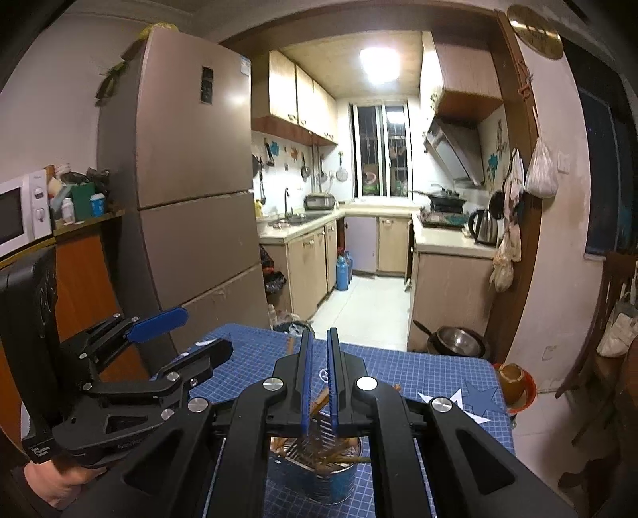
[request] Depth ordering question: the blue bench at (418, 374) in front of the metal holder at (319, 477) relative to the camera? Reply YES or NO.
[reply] NO
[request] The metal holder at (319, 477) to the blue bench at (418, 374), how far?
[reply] 0.36 m
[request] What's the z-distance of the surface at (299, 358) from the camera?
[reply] 0.10 m
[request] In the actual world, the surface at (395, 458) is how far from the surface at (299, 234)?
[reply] 1.70 m
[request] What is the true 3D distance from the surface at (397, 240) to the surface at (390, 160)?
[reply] 1.17 m
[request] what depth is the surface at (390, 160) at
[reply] 2.93 m
